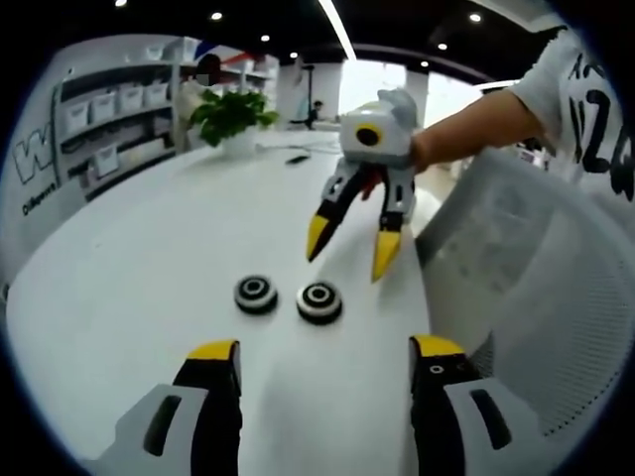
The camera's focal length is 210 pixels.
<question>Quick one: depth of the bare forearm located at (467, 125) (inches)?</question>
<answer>~8 in</answer>
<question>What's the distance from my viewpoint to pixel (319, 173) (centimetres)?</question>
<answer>~57 cm</answer>
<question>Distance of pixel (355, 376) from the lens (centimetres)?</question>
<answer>~14 cm</answer>
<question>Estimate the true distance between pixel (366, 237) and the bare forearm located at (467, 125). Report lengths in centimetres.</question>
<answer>~23 cm</answer>
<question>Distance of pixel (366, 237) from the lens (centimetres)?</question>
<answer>~31 cm</answer>
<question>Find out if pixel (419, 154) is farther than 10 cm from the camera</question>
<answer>yes</answer>
